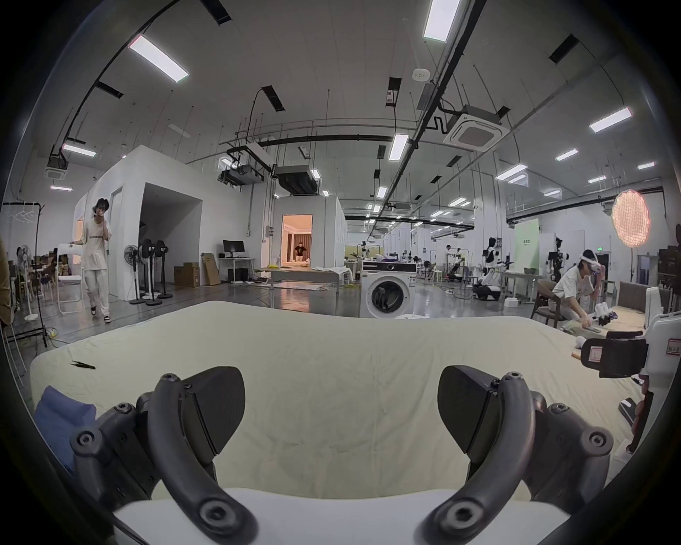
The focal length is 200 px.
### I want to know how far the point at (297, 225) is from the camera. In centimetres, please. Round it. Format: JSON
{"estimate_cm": 750}

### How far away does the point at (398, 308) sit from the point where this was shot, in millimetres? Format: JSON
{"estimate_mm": 2107}

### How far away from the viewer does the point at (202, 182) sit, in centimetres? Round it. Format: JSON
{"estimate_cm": 426}

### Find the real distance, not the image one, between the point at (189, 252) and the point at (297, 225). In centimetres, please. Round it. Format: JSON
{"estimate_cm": 410}

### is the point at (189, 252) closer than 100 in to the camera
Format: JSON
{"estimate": false}

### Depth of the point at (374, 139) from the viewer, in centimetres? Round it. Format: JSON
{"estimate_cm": 403}

